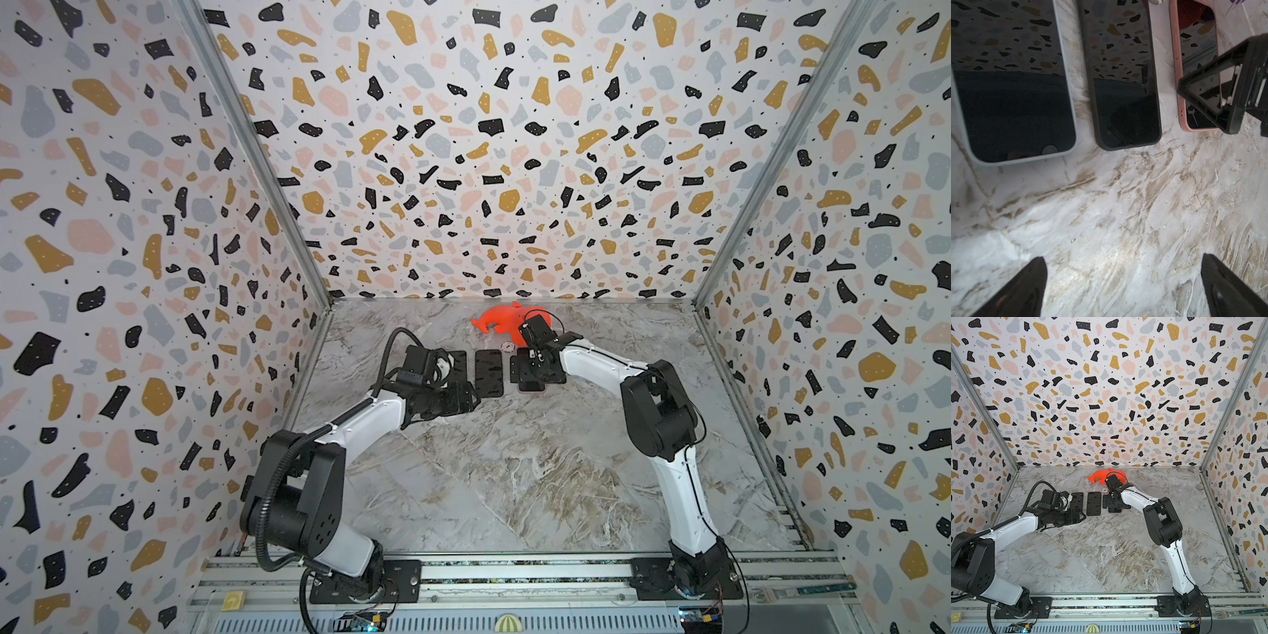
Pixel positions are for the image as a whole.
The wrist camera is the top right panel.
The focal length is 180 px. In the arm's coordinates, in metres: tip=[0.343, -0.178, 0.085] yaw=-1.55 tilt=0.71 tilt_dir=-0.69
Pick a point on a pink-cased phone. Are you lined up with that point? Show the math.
Pink-cased phone: pixel (1197, 51)
Going straight down, the gripper lands at: (1080, 229)
Offset right in the picture ≈ 0.141 m
Offset up in the picture ≈ 0.190 m
Picture right, in the arm's axes = (cos(yaw), sin(yaw)) = (cos(-1.55), sin(-1.55)) = (0.021, -1.000)
Picture up, in the arm's axes = (-sin(yaw), cos(yaw)) = (1.000, 0.021)
Move = offset right × picture right + offset up × picture up = 0.141 × (0.021, -1.000) + 0.190 × (1.000, 0.021) = (0.193, -0.137) m
Target = tip + move = (0.343, -0.178) + (0.193, -0.137) = (0.536, -0.315) m
Length of the move = √(0.193² + (-0.137)²) = 0.237 m
Lined up (within 0.02 m)? 0.237 ≥ 0.02, so no
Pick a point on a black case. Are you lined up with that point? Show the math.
Black case: pixel (1121, 78)
Going straight down, the gripper lands at: (1080, 229)
Offset right in the picture ≈ 0.033 m
Offset up in the picture ≈ 0.129 m
Picture right, in the arm's axes = (cos(yaw), sin(yaw)) = (cos(-1.55), sin(-1.55)) = (0.021, -1.000)
Picture up, in the arm's axes = (-sin(yaw), cos(yaw)) = (1.000, 0.021)
Move = offset right × picture right + offset up × picture up = 0.033 × (0.021, -1.000) + 0.129 × (1.000, 0.021) = (0.130, -0.030) m
Target = tip + move = (0.343, -0.178) + (0.130, -0.030) = (0.473, -0.208) m
Length of the move = √(0.130² + (-0.030)²) = 0.133 m
Lined up (within 0.02 m)? 0.133 ≥ 0.02, so no
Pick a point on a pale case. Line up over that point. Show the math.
Pale case: pixel (1010, 78)
Going straight down, the gripper lands at: (1080, 229)
Offset right in the picture ≈ -0.056 m
Offset up in the picture ≈ 0.110 m
Picture right, in the arm's axes = (cos(yaw), sin(yaw)) = (cos(-1.55), sin(-1.55)) = (0.021, -1.000)
Picture up, in the arm's axes = (-sin(yaw), cos(yaw)) = (1.000, 0.021)
Move = offset right × picture right + offset up × picture up = -0.056 × (0.021, -1.000) + 0.110 × (1.000, 0.021) = (0.109, 0.058) m
Target = tip + move = (0.343, -0.178) + (0.109, 0.058) = (0.452, -0.120) m
Length of the move = √(0.109² + 0.058²) = 0.123 m
Lined up before moving (within 0.02 m)? 0.123 ≥ 0.02, so no
